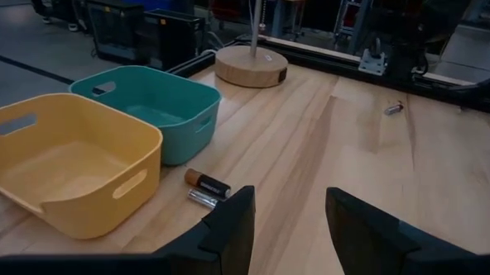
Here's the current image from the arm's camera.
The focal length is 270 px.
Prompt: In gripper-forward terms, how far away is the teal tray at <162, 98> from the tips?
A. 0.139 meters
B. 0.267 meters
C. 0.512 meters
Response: B

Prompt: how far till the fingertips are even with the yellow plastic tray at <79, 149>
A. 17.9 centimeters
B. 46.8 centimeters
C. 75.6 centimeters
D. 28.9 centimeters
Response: A

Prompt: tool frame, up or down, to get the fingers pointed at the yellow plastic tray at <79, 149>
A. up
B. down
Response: B

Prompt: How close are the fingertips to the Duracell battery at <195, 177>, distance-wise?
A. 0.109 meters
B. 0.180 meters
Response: B

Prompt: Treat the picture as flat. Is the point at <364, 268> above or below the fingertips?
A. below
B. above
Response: A

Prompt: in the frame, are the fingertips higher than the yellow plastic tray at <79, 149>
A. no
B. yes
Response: A

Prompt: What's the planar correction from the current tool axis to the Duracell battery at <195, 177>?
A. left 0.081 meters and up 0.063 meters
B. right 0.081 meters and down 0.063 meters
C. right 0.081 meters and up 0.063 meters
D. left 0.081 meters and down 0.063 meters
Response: D

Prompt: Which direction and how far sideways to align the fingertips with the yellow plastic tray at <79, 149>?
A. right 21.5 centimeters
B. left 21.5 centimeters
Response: B

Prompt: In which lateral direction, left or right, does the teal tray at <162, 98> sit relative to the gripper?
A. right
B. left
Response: B

